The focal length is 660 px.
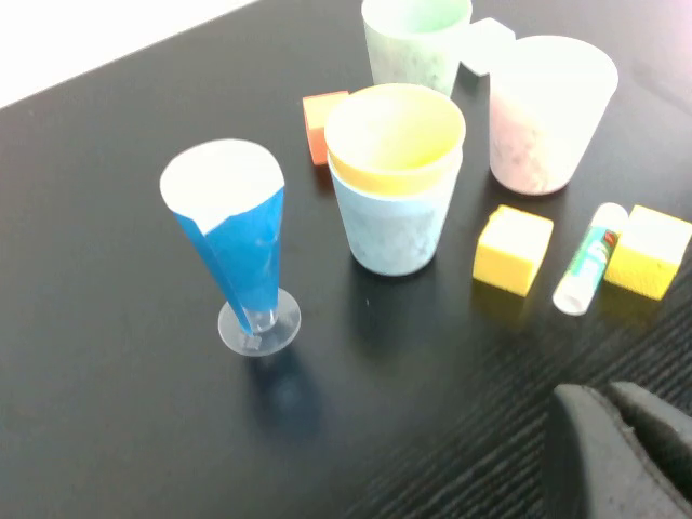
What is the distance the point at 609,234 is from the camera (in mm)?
423

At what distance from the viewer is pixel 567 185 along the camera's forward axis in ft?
1.573

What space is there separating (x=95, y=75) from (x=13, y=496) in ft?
1.292

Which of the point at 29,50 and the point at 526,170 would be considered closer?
the point at 526,170

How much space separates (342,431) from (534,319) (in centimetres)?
13.8

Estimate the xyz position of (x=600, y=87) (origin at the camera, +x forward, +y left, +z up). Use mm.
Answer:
(415, -158, 112)

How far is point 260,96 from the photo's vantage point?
1.871ft

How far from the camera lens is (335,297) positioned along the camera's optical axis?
0.424m

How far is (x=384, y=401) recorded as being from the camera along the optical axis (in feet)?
1.228

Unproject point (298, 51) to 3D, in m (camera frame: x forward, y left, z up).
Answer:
(0.614, 0.046, 0.199)

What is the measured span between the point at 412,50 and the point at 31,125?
327 mm

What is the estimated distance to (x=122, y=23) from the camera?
0.618m

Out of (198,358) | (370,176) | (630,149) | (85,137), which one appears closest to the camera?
(370,176)

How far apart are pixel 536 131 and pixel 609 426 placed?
0.349 m

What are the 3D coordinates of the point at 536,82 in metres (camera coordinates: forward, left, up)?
(0.462, -0.132, 0.128)

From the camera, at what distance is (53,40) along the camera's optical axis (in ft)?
1.926

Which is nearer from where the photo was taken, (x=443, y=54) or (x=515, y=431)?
(x=515, y=431)

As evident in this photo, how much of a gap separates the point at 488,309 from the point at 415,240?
6.5 cm

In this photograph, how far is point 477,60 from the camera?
572 millimetres

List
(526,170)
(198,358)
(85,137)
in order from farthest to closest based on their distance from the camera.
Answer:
(85,137) → (526,170) → (198,358)

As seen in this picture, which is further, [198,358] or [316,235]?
[316,235]

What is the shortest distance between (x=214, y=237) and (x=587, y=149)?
12.62 inches

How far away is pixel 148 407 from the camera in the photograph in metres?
0.380
